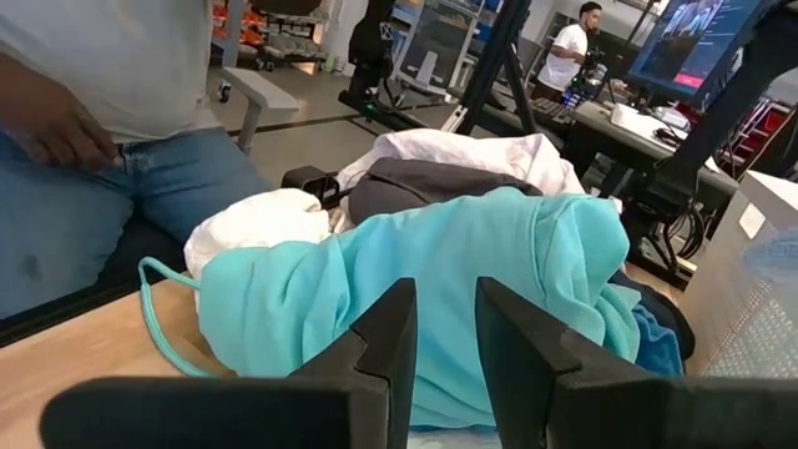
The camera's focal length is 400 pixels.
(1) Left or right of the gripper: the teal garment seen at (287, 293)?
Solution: left
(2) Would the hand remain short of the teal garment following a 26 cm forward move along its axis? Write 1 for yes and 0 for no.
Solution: 0
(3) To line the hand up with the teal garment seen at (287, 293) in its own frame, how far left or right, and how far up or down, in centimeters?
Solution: left 8.0 cm; down 6.7 cm
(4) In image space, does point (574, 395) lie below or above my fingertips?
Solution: below
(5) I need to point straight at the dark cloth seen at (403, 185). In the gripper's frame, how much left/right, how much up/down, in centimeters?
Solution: left 1.0 cm; down 6.1 cm
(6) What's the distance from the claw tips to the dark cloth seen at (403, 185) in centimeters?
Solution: about 35.4 cm
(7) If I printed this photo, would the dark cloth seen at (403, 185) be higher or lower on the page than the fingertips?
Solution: higher
